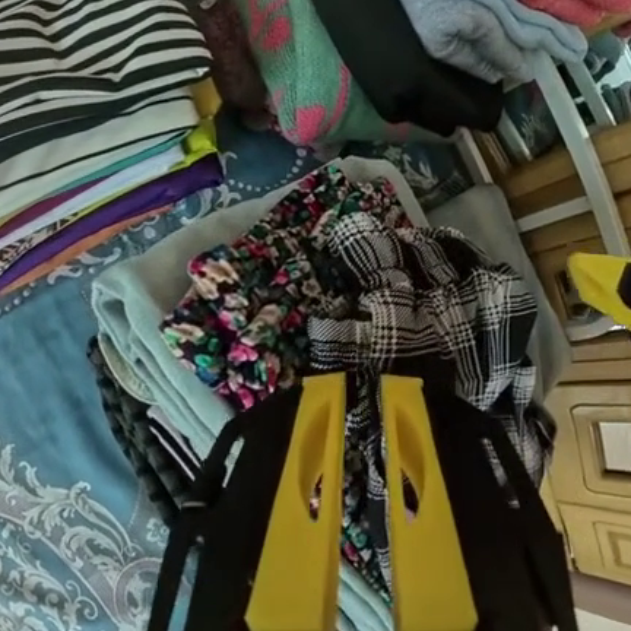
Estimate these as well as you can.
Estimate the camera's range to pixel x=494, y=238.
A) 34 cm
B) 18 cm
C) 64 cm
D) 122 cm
C

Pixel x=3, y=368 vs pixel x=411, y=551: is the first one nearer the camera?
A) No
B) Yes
A

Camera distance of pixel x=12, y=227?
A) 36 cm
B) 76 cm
A

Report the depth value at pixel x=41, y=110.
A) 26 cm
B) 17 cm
A

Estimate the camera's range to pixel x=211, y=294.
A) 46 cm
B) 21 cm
B

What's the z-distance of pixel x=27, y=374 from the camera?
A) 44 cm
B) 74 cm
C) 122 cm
A

